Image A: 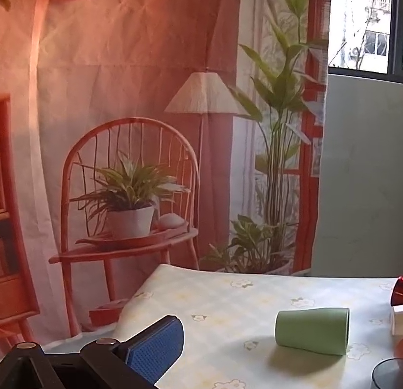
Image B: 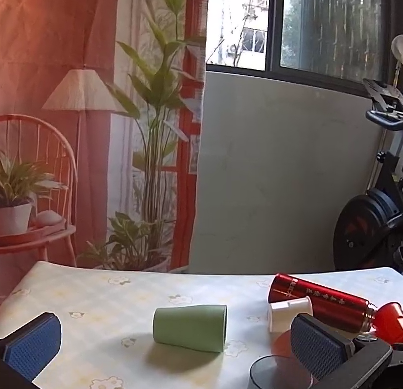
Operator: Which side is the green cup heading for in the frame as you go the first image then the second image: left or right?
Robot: left
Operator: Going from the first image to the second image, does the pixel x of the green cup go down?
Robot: yes
